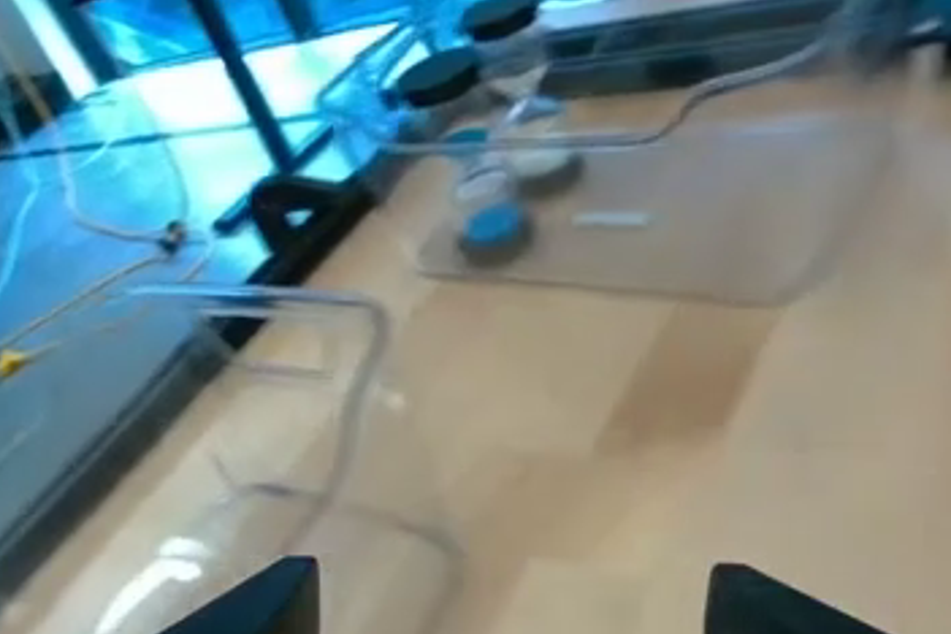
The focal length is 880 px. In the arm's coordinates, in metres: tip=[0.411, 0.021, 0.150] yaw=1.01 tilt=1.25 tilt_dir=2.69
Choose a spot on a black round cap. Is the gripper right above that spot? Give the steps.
Black round cap: at (440, 79)
Spot straight below the gripper: below the picture
Gap right in the picture ≈ -0.019 m
Gap up in the picture ≈ 0.366 m
Picture right, in the arm's axes = (cos(yaw), sin(yaw)) = (cos(1.01), sin(1.01)) = (0.532, 0.847)
Picture up, in the arm's axes = (-sin(yaw), cos(yaw)) = (-0.847, 0.532)
Move = gap right × picture right + gap up × picture up = -0.019 × (0.532, 0.847) + 0.366 × (-0.847, 0.532) = (-0.320, 0.179) m
Goal = tip + move = (0.411, 0.021) + (-0.320, 0.179) = (0.091, 0.200) m
Length of the move = √((-0.320)² + 0.179²) = 0.367 m
Lined up (within 0.02 m)? 0.367 ≥ 0.02, so no
